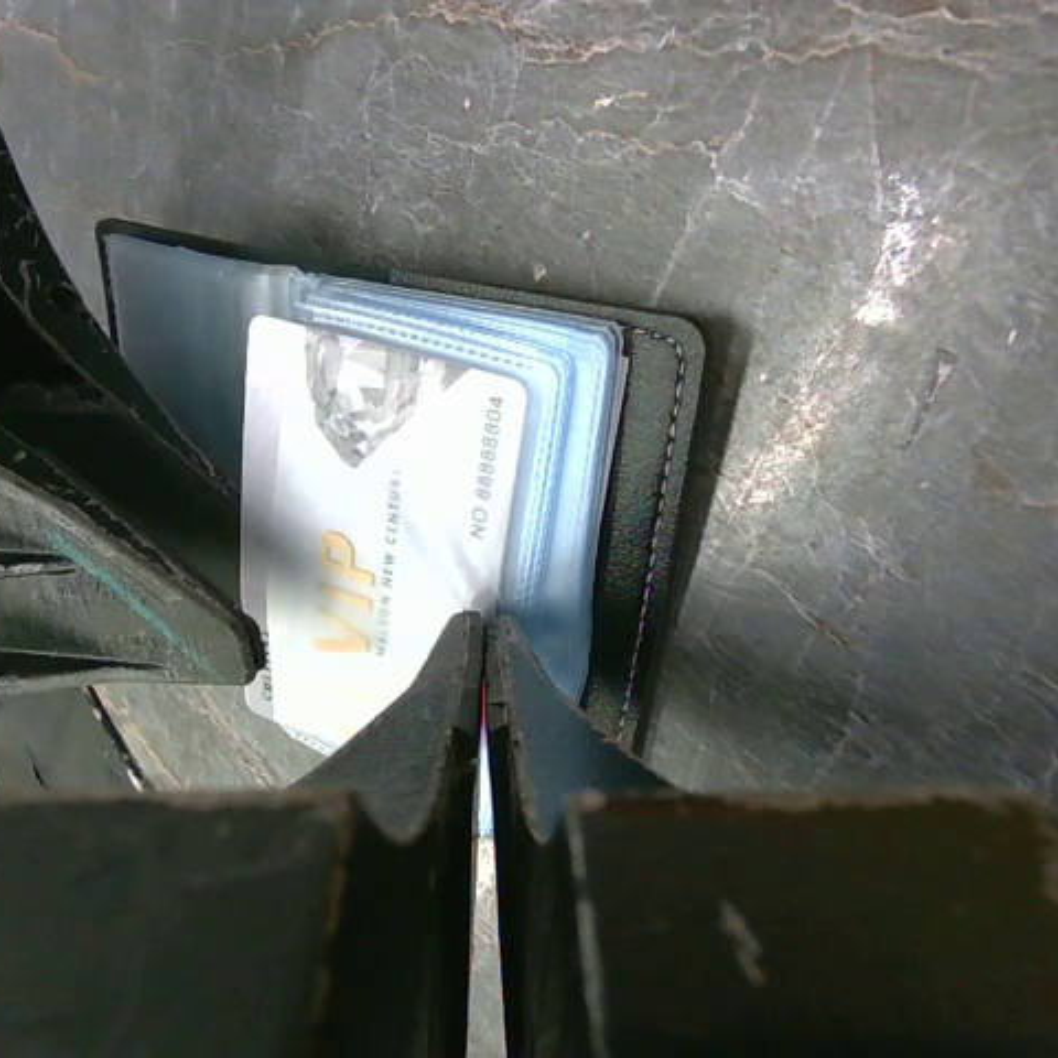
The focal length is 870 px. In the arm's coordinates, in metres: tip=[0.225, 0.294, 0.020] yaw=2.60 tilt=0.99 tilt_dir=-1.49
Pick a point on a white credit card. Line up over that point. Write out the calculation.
White credit card: at (371, 541)
Where the gripper would land: (524, 621)
Gap right in the picture ≈ -0.021 m
Gap up in the picture ≈ 0.015 m
Picture right, in the arm's axes = (cos(yaw), sin(yaw)) = (cos(2.60), sin(2.60)) = (-0.857, 0.516)
Picture up, in the arm's axes = (-sin(yaw), cos(yaw)) = (-0.516, -0.857)
Move = gap right × picture right + gap up × picture up = -0.021 × (-0.857, 0.516) + 0.015 × (-0.516, -0.857) = (0.010, -0.024) m
Goal = tip + move = (0.225, 0.294) + (0.010, -0.024) = (0.235, 0.270) m
Length of the move = √(0.010² + (-0.024)²) = 0.026 m
Lined up before moving (within 0.02 m)? 0.026 ≥ 0.02, so no
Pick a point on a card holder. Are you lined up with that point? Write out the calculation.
Card holder: at (642, 519)
Where the gripper would land: (524, 621)
Gap right in the picture ≈ 0.029 m
Gap up in the picture ≈ 0.022 m
Picture right, in the arm's axes = (cos(yaw), sin(yaw)) = (cos(2.60), sin(2.60)) = (-0.857, 0.516)
Picture up, in the arm's axes = (-sin(yaw), cos(yaw)) = (-0.516, -0.857)
Move = gap right × picture right + gap up × picture up = 0.029 × (-0.857, 0.516) + 0.022 × (-0.516, -0.857) = (-0.036, -0.004) m
Goal = tip + move = (0.225, 0.294) + (-0.036, -0.004) = (0.189, 0.290) m
Length of the move = √((-0.036)² + (-0.004)²) = 0.036 m
Lined up (within 0.02 m)? 0.036 ≥ 0.02, so no
